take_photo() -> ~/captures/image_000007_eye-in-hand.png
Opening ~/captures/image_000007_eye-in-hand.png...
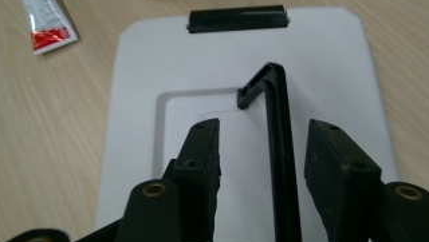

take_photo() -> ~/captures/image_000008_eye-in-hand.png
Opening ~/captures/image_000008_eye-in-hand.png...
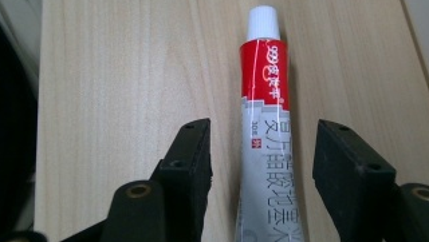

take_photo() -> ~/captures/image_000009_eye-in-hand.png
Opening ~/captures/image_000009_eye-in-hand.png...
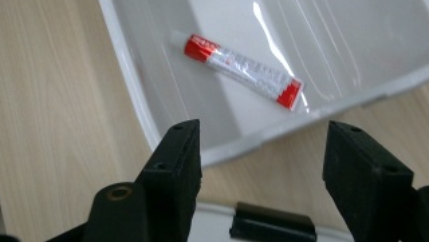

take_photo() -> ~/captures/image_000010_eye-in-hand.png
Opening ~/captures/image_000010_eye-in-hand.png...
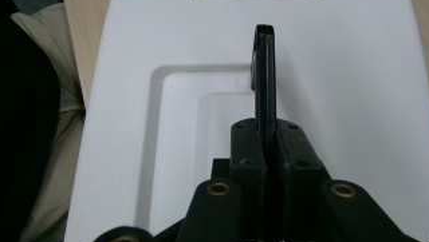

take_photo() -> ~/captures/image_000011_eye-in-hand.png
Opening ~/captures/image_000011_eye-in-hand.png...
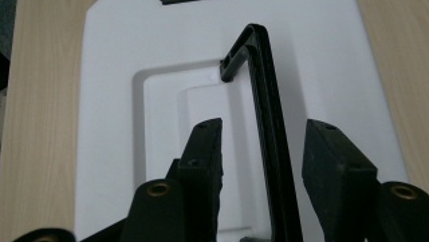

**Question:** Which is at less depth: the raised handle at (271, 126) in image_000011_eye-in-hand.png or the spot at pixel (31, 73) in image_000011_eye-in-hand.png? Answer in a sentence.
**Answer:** When the raised handle at (271, 126) in image_000011_eye-in-hand.png and the spot at pixel (31, 73) in image_000011_eye-in-hand.png are compared by distance to the camera, the closer is the raised handle at (271, 126) in image_000011_eye-in-hand.png.

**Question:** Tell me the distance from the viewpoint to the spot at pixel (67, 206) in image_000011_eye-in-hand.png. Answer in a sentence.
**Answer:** The spot at pixel (67, 206) in image_000011_eye-in-hand.png sits 12.2 inches from the camera.

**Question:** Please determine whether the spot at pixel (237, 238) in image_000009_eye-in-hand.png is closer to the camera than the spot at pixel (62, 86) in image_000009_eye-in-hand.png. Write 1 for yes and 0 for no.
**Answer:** 1

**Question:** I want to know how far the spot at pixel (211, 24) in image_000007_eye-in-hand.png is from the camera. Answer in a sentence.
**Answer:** Measured from the camera, the spot at pixel (211, 24) in image_000007_eye-in-hand.png is 8.0 inches away.

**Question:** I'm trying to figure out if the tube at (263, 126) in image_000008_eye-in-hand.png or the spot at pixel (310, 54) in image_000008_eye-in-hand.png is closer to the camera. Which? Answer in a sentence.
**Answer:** Of the two, the tube at (263, 126) in image_000008_eye-in-hand.png and the spot at pixel (310, 54) in image_000008_eye-in-hand.png, the one nearest the camera is the tube at (263, 126) in image_000008_eye-in-hand.png.

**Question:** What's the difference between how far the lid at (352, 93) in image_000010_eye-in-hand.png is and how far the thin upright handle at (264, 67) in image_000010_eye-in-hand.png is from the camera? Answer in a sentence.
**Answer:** From the camera, the lid at (352, 93) in image_000010_eye-in-hand.png is more distant than the thin upright handle at (264, 67) in image_000010_eye-in-hand.png by 1.1 inches.

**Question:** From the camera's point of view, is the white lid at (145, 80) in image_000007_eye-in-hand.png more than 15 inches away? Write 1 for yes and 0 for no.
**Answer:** 0

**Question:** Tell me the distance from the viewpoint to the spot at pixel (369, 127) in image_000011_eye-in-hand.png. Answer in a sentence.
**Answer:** The spot at pixel (369, 127) in image_000011_eye-in-hand.png is at a depth of 5.8 inches.

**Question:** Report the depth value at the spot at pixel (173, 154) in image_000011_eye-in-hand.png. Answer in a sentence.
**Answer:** The image puts the spot at pixel (173, 154) in image_000011_eye-in-hand.png at a depth of 6.5 inches.

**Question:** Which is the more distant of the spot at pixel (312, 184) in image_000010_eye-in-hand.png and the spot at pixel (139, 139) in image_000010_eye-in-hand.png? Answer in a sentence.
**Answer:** Comparing the spot at pixel (312, 184) in image_000010_eye-in-hand.png with the spot at pixel (139, 139) in image_000010_eye-in-hand.png, the object at greater depth is the spot at pixel (139, 139) in image_000010_eye-in-hand.png.

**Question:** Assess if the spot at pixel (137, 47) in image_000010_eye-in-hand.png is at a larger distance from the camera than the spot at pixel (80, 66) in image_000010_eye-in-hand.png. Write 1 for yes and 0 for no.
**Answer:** 0

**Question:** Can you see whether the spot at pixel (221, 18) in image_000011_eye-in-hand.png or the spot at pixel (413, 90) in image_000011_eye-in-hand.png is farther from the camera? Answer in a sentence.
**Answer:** Comparing the spot at pixel (221, 18) in image_000011_eye-in-hand.png with the spot at pixel (413, 90) in image_000011_eye-in-hand.png, the object at greater depth is the spot at pixel (413, 90) in image_000011_eye-in-hand.png.

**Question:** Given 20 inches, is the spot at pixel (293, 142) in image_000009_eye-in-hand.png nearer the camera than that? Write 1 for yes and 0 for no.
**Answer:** 1

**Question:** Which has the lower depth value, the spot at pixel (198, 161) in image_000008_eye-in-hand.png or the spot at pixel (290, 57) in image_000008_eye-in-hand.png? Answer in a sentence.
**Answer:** Looking at the spot at pixel (198, 161) in image_000008_eye-in-hand.png and the spot at pixel (290, 57) in image_000008_eye-in-hand.png, what sits nearer the lens is the spot at pixel (198, 161) in image_000008_eye-in-hand.png.

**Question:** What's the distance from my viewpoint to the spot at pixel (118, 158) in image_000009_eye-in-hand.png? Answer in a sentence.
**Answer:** The image puts the spot at pixel (118, 158) in image_000009_eye-in-hand.png at a depth of 11.0 inches.

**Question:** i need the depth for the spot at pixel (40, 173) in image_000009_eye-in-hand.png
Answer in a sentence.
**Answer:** The spot at pixel (40, 173) in image_000009_eye-in-hand.png appears at a camera distance of 11.1 inches.

